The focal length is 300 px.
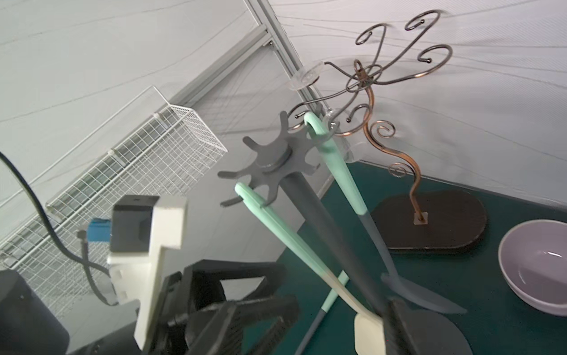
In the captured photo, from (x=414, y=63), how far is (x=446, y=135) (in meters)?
0.16

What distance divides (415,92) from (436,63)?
0.252ft

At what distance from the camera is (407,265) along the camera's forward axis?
55.4 centimetres

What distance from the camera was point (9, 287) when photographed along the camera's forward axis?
0.21 m

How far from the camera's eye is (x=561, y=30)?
316mm

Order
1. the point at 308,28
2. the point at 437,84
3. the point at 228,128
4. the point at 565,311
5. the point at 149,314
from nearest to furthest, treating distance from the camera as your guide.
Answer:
the point at 149,314 < the point at 565,311 < the point at 437,84 < the point at 308,28 < the point at 228,128

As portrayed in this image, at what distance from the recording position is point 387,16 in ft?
1.45

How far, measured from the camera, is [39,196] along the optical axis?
50.3 cm

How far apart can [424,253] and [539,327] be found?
18.3 cm

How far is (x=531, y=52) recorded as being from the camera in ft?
1.16

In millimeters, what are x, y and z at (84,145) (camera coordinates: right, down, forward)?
(-324, -52, 521)

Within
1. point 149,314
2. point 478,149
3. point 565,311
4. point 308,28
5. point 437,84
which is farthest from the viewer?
point 308,28

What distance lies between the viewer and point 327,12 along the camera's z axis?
51.8 cm

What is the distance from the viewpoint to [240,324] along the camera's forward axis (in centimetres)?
9.5

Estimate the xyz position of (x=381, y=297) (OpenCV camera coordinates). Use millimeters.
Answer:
(97, 107, 297)

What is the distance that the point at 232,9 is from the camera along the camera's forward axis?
604mm

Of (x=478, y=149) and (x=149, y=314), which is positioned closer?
(x=149, y=314)

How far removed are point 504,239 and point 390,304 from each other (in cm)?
44.6

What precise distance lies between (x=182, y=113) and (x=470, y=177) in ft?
1.86

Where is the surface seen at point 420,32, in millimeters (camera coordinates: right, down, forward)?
(210, -206, 424)

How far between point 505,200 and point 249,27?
0.60m

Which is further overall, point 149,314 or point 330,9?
point 330,9

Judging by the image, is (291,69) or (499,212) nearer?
(499,212)
